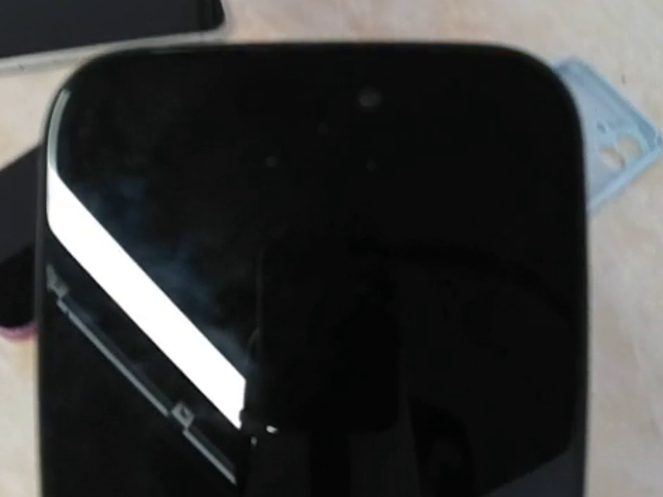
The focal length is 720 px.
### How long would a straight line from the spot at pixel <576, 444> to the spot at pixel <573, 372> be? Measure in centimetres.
0.9 cm

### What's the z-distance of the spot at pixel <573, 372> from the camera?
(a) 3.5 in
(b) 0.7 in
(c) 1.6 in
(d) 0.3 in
(a) 3.5 in

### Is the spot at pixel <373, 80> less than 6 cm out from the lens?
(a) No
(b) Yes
(a) No

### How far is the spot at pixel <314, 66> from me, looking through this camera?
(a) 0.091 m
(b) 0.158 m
(a) 0.091 m

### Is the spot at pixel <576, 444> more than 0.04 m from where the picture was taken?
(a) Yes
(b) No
(a) Yes

